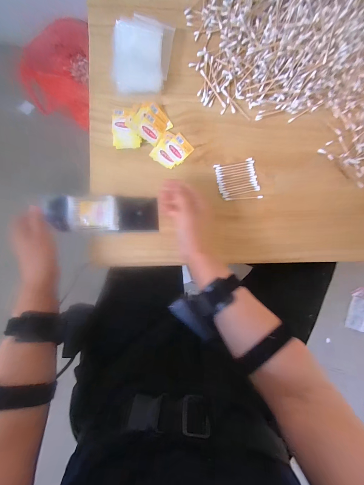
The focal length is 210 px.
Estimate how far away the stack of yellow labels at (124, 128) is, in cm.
35.2
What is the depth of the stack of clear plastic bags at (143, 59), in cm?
35.4
